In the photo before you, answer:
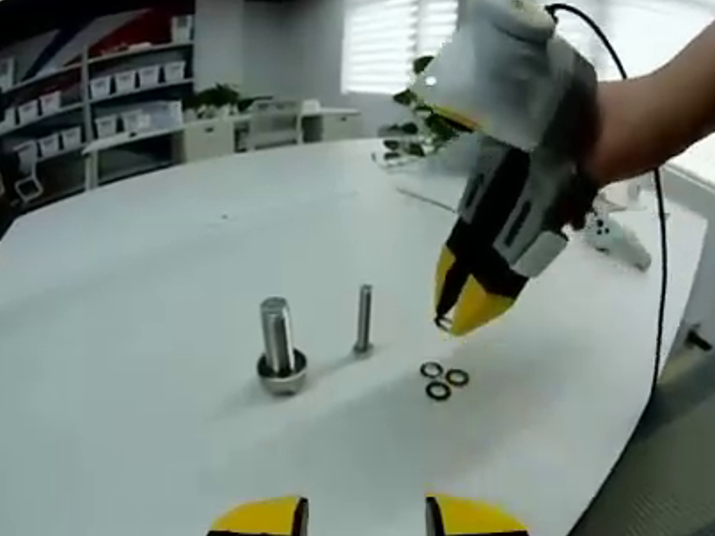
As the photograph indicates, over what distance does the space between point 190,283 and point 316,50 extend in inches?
182.92

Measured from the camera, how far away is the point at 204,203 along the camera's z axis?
0.65 metres

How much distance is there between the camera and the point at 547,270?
0.46m

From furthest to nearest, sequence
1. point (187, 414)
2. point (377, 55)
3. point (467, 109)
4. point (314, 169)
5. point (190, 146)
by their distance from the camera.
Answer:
1. point (377, 55)
2. point (190, 146)
3. point (314, 169)
4. point (187, 414)
5. point (467, 109)

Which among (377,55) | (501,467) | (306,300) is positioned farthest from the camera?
(377,55)

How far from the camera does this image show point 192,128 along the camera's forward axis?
251.5 cm

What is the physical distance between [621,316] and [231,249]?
495 millimetres

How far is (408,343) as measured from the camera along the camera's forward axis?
311mm

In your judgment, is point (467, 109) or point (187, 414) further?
point (187, 414)

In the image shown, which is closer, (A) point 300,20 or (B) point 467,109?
(B) point 467,109

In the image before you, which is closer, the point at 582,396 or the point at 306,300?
the point at 582,396

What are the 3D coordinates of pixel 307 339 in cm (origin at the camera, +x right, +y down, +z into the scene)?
(-4.2, 6.0, 31.2)

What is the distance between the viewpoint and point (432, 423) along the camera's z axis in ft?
0.77

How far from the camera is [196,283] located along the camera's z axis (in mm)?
393

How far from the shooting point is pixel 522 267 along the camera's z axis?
0.19 metres

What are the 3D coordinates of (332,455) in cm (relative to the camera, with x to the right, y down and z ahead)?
(-1.6, 11.4, 21.0)

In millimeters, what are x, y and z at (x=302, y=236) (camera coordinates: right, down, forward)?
(-74, -43, 508)

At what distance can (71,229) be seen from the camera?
584 millimetres

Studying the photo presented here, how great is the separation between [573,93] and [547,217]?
66mm

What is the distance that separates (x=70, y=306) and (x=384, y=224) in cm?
44.5

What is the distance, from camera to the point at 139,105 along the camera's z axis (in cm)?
384.7

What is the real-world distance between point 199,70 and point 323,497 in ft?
16.88

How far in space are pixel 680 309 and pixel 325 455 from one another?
0.54 m
